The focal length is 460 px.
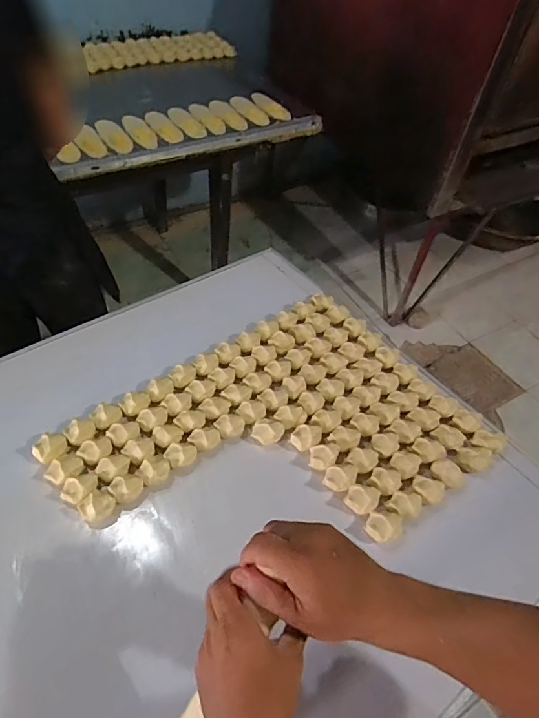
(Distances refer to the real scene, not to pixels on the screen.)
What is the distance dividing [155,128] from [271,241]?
3.834 ft

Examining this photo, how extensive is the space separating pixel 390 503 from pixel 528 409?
1.441m

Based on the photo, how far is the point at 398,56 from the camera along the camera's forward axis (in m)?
1.754

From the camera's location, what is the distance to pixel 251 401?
743 mm

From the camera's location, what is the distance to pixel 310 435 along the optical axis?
69.9 cm

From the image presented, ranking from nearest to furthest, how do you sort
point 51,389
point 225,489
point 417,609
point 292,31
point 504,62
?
point 417,609
point 225,489
point 51,389
point 504,62
point 292,31

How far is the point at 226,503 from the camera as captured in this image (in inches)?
26.27

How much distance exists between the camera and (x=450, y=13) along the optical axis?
1429mm

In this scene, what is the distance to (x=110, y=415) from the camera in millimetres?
721

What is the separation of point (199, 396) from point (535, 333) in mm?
2060

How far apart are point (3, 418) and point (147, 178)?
1.746 m

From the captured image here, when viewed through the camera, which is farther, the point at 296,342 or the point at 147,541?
the point at 296,342

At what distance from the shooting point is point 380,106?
202.6 centimetres

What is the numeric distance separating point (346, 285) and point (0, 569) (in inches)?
75.11

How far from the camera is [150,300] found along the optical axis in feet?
3.040

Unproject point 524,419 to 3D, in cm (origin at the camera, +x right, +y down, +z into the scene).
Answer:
(99.8, 23.7, 180.2)

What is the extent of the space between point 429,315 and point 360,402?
1.513 meters

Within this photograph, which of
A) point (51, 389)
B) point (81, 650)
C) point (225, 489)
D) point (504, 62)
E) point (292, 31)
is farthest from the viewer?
point (292, 31)

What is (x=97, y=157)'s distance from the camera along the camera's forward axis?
127.4 cm

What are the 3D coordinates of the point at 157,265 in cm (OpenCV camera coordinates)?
(-56.3, -47.2, 230.9)

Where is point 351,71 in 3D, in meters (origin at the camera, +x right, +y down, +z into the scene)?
(0.360, -1.259, 2.012)

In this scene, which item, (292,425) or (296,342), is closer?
(292,425)

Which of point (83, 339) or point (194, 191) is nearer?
point (83, 339)
